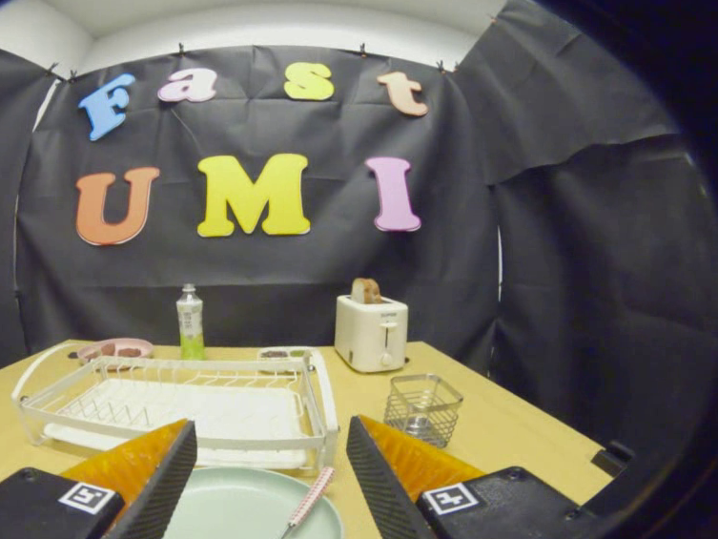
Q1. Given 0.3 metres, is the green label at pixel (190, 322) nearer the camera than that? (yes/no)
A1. no

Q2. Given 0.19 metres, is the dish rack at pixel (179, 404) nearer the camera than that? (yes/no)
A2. no

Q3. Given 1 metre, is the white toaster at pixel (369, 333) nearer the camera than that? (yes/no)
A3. yes

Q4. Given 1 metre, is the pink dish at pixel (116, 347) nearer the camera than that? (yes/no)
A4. yes

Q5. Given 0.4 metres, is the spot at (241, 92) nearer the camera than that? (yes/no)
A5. no

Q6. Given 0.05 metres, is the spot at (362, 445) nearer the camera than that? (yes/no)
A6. no

